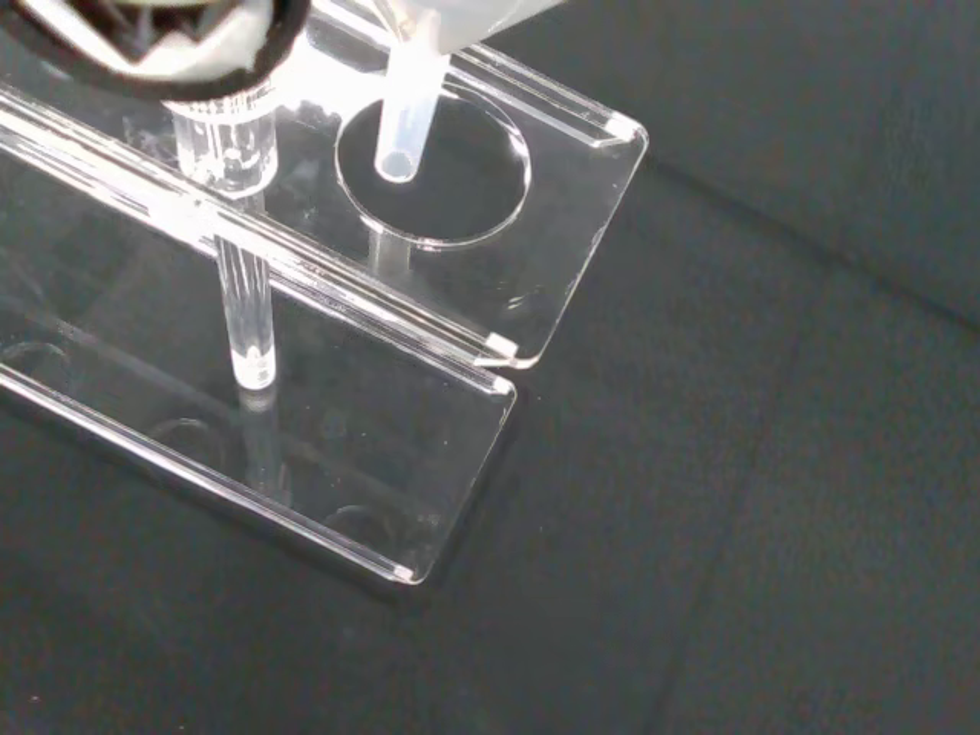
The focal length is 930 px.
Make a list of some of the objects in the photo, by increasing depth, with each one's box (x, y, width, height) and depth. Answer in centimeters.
- clear plastic tube: [168, 81, 111, 309]; 20.9 cm
- clear acrylic rack: [0, 0, 646, 583]; 31.3 cm

